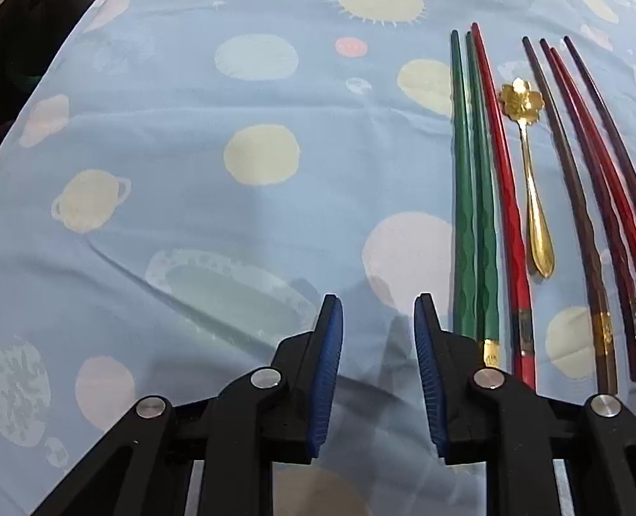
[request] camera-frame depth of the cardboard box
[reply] No cardboard box visible
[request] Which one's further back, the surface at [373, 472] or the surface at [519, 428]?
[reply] The surface at [373, 472]
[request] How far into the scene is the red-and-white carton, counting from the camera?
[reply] Can't see any red-and-white carton
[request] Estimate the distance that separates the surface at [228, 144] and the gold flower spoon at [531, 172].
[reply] Around 152 millimetres
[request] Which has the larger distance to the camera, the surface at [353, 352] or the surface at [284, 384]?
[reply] The surface at [353, 352]
